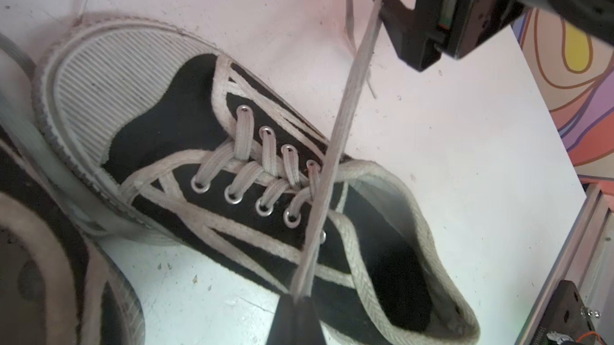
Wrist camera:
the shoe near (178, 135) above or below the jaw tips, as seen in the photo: above
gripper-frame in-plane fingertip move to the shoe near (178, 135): left: 56 mm, up: 24 mm
